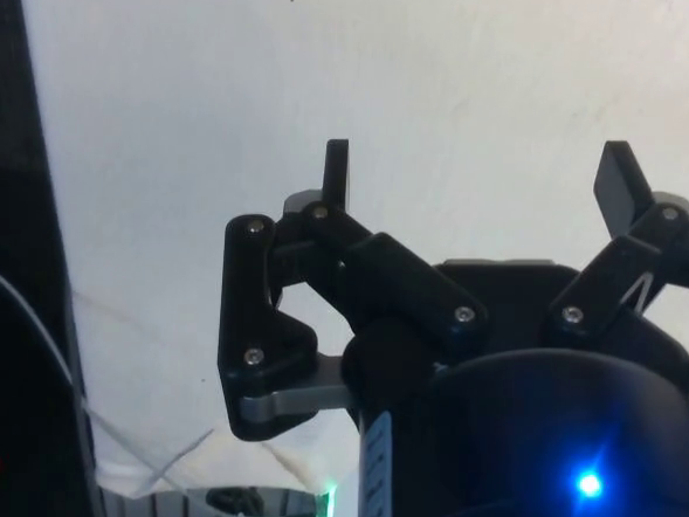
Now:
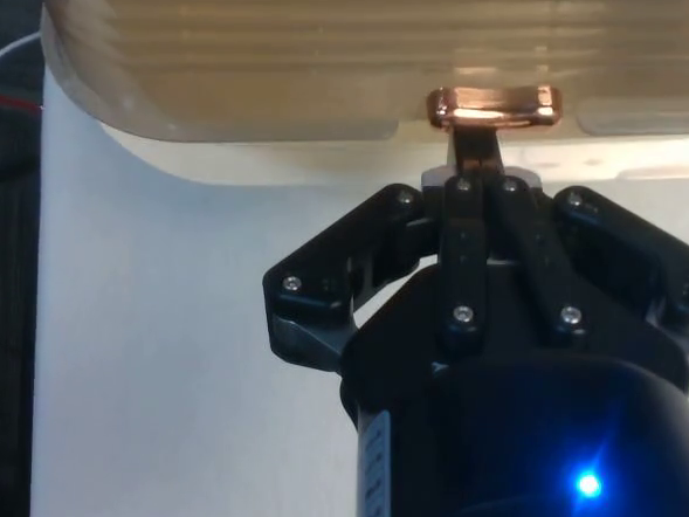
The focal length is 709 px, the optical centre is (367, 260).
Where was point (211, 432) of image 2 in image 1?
[214, 116]
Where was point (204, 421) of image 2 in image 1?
[206, 105]
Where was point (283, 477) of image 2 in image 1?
[290, 161]
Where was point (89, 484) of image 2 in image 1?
[104, 166]
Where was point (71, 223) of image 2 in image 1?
out of view
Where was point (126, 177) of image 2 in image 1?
out of view
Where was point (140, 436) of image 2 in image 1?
[145, 120]
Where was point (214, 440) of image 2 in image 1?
[219, 124]
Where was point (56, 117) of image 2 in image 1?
out of view
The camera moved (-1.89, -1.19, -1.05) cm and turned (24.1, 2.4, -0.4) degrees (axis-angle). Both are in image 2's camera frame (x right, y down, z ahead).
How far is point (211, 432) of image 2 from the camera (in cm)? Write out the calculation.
Same point in image 1: (214, 116)
Lens distortion: small
Corrected for the turn = (214, 116) rotated by (-24.1, -2.4, 0.4) degrees = (182, 418)
Disparity in x = 182 - 211 = -29 px
Pixels from centre = 182 - 367 = -185 px
Depth = (focal length * move right - pixels from centre * move ahead) / disparity = (709 * (-1.89) - (-185) * (-1.05)) / (-29) = (-1340.01 - 194.25) / (-29) = -1534.26 / (-29) = 52.9 cm
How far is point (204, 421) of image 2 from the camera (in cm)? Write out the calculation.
Same point in image 1: (206, 105)
Lens distortion: small
Corrected for the turn = (206, 105) rotated by (-24.1, -2.4, 0.4) degrees = (175, 406)
Disparity in x = 175 - 204 = -29 px
Pixels from centre = 175 - 367 = -192 px
Depth = (focal length * move right - pixels from centre * move ahead) / disparity = (709 * (-1.89) - (-192) * (-1.05)) / (-29) = (-1340.01 - 201.6) / (-29) = -1541.61 / (-29) = 53.2 cm
